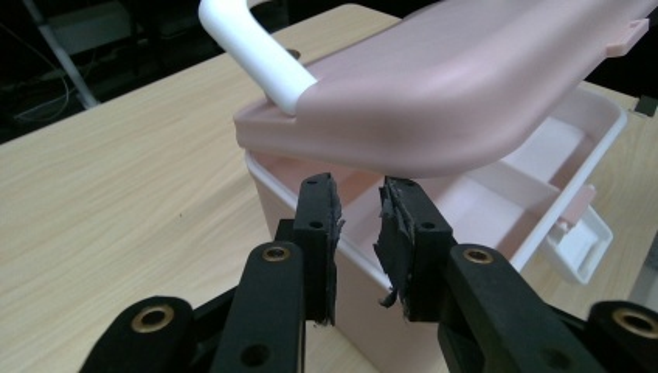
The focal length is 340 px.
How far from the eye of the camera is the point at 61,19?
4.351 ft

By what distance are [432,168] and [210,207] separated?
28.7 cm

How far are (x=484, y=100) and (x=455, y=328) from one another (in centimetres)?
7.3

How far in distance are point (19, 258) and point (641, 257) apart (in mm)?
561

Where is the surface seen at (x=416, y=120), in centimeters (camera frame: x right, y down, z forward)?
(2.8, -2.2, 11.0)

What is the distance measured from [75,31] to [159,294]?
5.142 feet

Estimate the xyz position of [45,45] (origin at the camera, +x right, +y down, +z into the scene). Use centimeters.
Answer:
(-128.0, -63.7, 151.1)

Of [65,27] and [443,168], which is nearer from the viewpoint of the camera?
[443,168]

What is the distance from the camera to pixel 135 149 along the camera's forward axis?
40.6cm

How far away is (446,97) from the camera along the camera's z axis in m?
0.106

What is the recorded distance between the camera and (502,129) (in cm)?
11.4

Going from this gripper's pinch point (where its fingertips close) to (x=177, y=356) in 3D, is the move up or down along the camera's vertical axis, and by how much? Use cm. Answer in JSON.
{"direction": "down", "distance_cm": 1.9}

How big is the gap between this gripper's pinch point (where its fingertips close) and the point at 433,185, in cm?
11.8

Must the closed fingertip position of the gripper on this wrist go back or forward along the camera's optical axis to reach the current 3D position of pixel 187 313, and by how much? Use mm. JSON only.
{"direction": "back", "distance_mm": 56}

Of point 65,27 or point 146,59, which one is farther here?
point 146,59

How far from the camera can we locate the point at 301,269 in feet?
0.215

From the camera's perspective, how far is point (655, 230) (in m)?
0.313

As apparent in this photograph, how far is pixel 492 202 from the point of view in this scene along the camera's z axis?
203 mm

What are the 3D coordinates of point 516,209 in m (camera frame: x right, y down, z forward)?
(0.111, 0.013, 0.199)

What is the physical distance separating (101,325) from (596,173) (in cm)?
49.8

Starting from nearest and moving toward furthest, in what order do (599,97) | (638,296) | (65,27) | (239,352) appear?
1. (239,352)
2. (599,97)
3. (638,296)
4. (65,27)

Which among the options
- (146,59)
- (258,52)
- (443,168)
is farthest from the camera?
(146,59)

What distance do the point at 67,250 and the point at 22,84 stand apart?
6.310 feet

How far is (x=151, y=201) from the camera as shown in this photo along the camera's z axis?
1.149 feet

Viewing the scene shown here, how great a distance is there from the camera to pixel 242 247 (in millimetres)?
311

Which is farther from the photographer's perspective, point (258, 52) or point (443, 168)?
point (258, 52)

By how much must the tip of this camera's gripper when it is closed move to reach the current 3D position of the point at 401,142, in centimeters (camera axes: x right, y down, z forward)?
(1.5, -2.3, 0.1)
